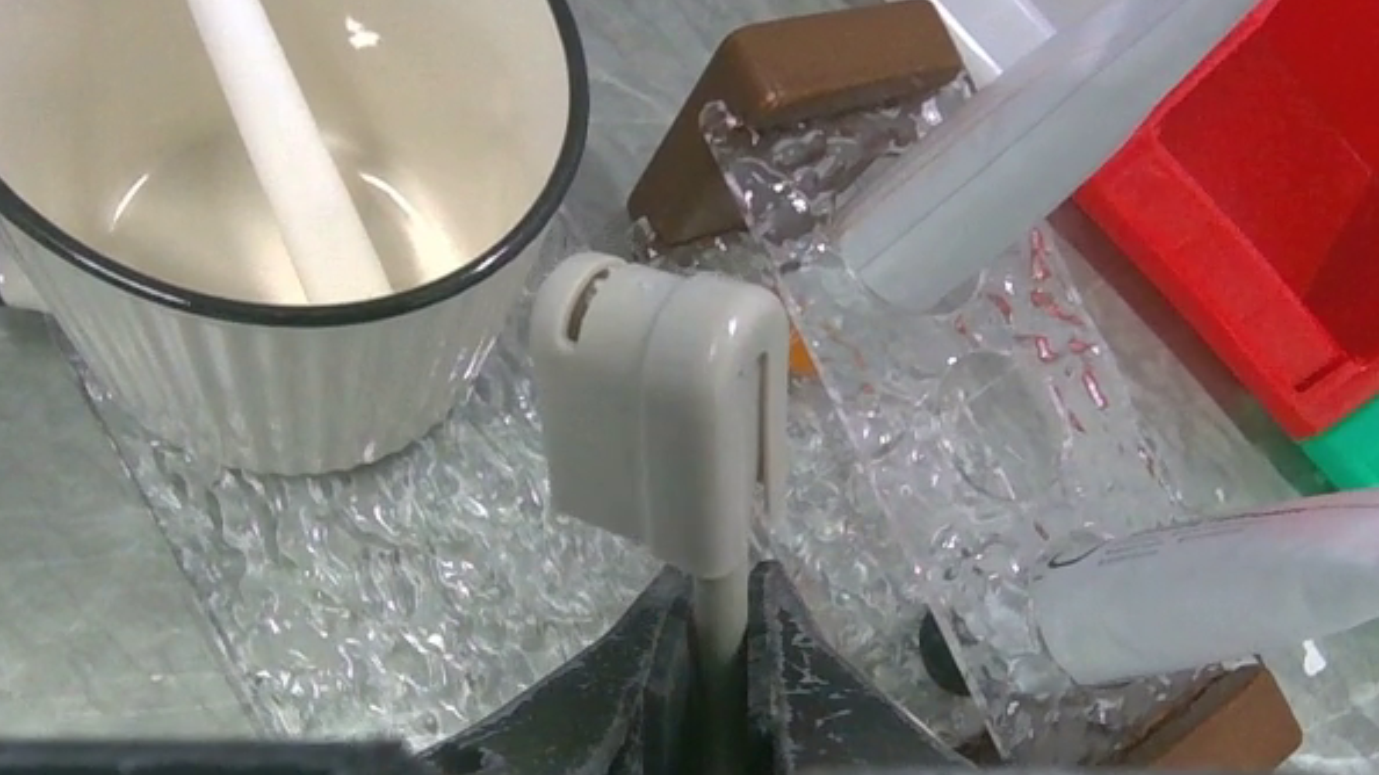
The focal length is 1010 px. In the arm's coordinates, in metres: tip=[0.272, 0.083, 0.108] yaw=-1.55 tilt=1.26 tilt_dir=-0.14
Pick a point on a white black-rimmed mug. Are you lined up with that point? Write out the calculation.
White black-rimmed mug: pixel (42, 89)
Going straight down, the gripper lands at: (559, 665)
Error right in the picture ≈ -0.106 m
Error up in the picture ≈ 0.074 m
Picture right, in the arm's axes = (cos(yaw), sin(yaw)) = (cos(-1.55), sin(-1.55)) = (0.021, -1.000)
Picture up, in the arm's axes = (-sin(yaw), cos(yaw)) = (1.000, 0.021)
Move = error right × picture right + error up × picture up = -0.106 × (0.021, -1.000) + 0.074 × (1.000, 0.021) = (0.072, 0.108) m
Goal = tip + move = (0.272, 0.083) + (0.072, 0.108) = (0.344, 0.191) m
Distance to move = √(0.072² + 0.108²) = 0.130 m
Lined up (within 0.02 m)? 0.130 ≥ 0.02, so no
